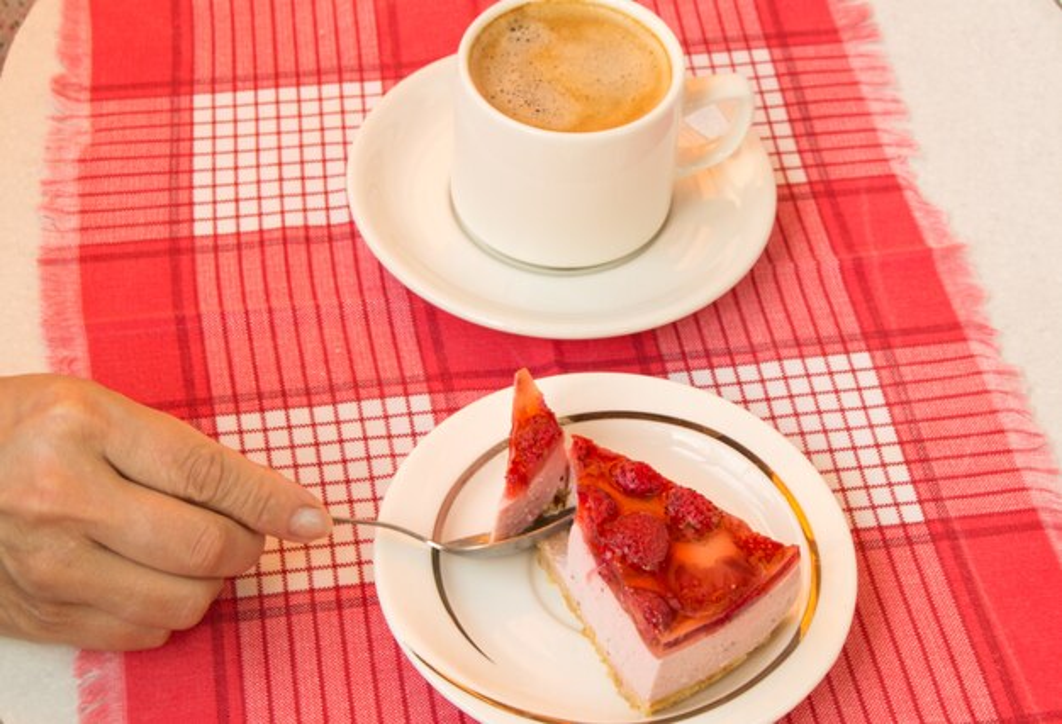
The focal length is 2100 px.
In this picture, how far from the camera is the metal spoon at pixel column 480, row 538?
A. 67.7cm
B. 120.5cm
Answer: A
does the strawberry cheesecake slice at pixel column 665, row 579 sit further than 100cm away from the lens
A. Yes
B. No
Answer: B
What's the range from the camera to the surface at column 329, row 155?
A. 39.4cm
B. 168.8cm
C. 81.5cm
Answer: C
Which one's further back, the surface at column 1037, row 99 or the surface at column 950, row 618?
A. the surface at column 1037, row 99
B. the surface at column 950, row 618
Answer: A
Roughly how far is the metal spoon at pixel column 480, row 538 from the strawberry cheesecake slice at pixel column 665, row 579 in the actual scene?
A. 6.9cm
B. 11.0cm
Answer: A
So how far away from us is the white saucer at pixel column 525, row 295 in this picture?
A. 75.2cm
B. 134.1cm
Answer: A
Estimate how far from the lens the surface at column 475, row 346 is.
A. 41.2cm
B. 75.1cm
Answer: B
